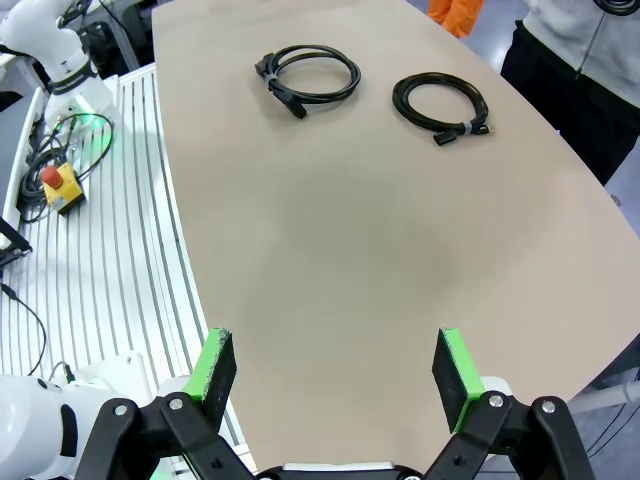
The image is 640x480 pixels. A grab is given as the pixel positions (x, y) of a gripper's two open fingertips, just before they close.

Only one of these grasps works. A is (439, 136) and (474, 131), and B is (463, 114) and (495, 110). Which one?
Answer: B

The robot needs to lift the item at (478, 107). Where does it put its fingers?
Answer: [[468, 113], [491, 121]]

